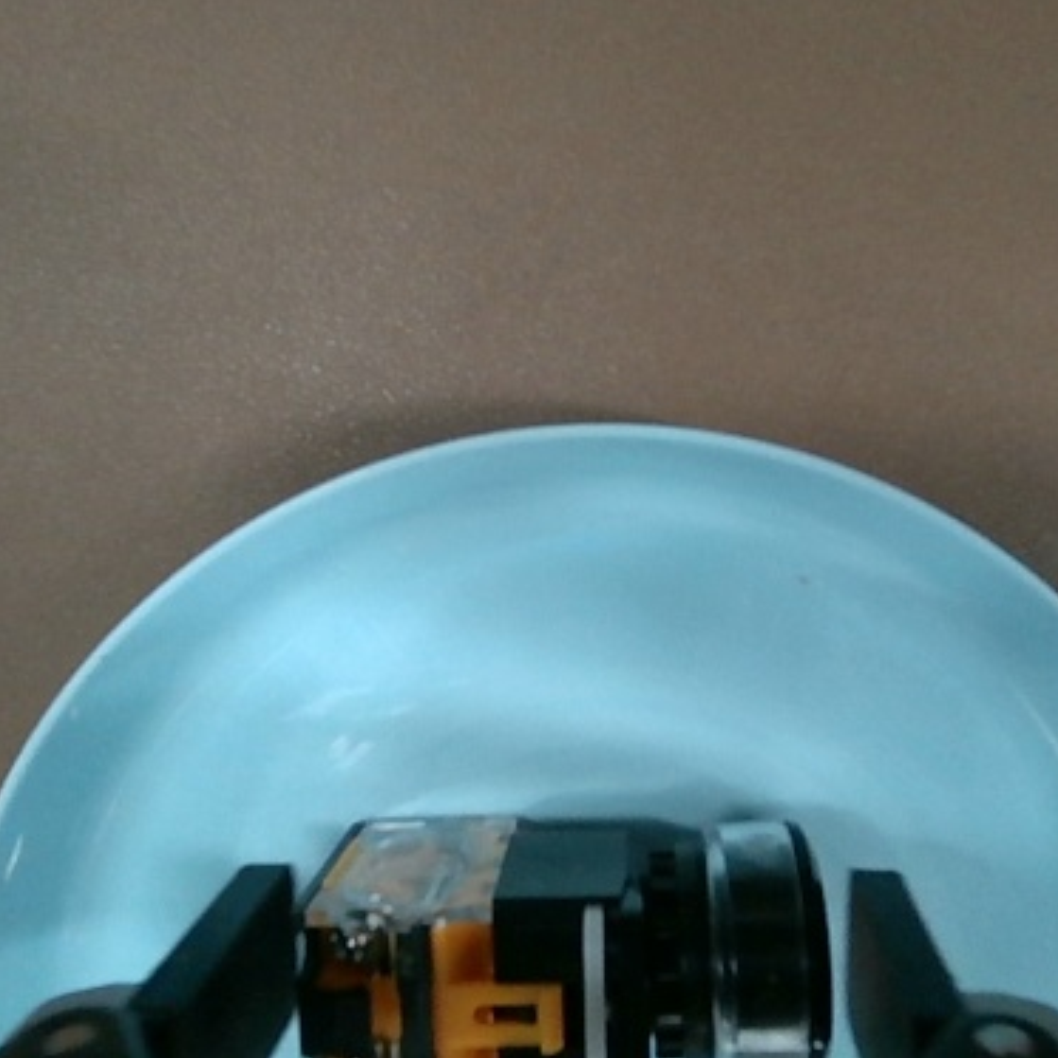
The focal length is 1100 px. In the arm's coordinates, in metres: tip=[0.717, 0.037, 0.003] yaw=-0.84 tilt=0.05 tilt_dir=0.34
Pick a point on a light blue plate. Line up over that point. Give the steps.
Light blue plate: pixel (659, 622)
Spot straight below the gripper: (569, 944)
Error right in the image ≈ 0.014 m
Error up in the image ≈ 0.049 m
Image right, in the arm's axes = (cos(yaw), sin(yaw)) = (cos(-0.84), sin(-0.84)) = (0.667, -0.745)
Image up, in the arm's axes = (-sin(yaw), cos(yaw)) = (0.745, 0.667)
Move = error right · image right + error up · image up = 0.014 · (0.667, -0.745) + 0.049 · (0.745, 0.667) = (0.046, 0.022) m
Goal = tip + move = (0.717, 0.037) + (0.046, 0.022) = (0.763, 0.059) m
Distance to move = √(0.046² + 0.022²) = 0.051 m
Lined up to begin with (within 0.02 m)? 0.051 ≥ 0.02, so no
